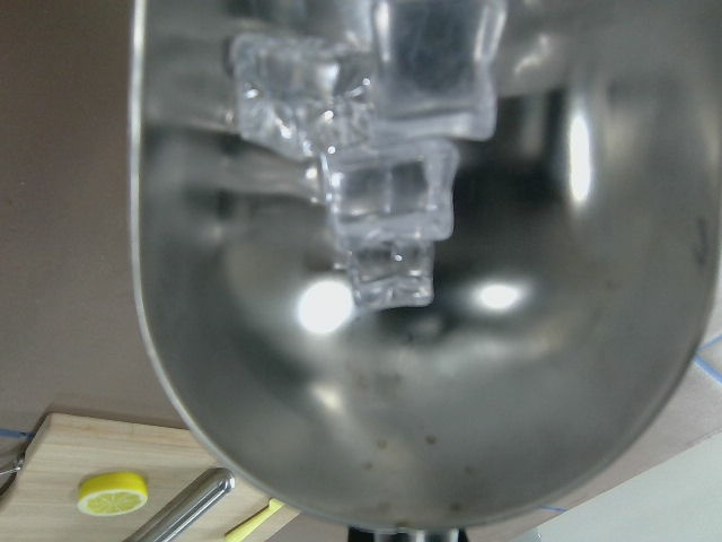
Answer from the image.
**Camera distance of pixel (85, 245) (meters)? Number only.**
0.310

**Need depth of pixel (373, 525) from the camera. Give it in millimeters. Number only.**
167

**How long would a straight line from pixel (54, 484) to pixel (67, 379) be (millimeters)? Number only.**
139

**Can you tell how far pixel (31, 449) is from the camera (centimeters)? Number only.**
42.9

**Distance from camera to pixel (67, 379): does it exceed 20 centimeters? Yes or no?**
yes

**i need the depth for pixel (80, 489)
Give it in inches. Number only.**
18.6

